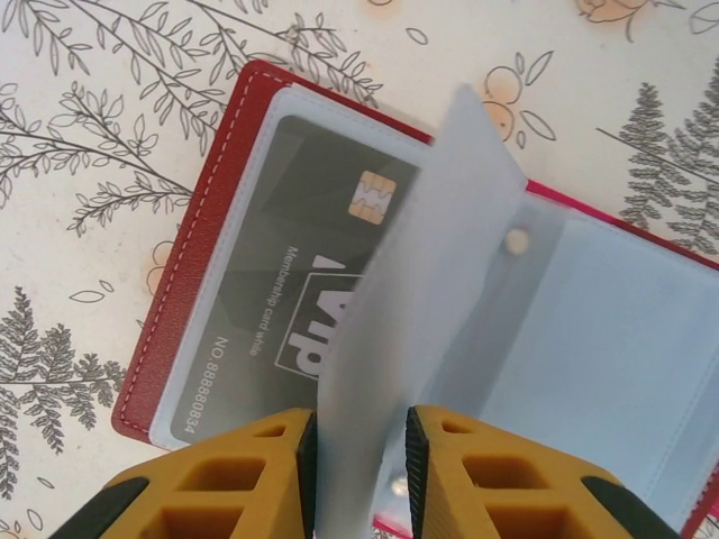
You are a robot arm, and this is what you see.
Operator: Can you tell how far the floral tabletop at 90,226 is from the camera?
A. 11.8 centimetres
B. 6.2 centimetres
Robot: A
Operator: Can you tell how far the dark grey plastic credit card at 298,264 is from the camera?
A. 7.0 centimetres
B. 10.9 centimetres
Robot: B
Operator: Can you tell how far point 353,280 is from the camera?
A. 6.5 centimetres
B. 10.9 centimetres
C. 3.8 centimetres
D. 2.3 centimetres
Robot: B
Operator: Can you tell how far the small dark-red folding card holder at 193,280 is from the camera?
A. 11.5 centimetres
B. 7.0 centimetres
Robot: A
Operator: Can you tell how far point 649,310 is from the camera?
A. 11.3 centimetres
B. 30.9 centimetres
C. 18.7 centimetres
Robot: A
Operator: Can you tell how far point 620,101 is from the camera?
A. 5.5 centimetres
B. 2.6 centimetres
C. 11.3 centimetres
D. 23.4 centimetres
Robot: C
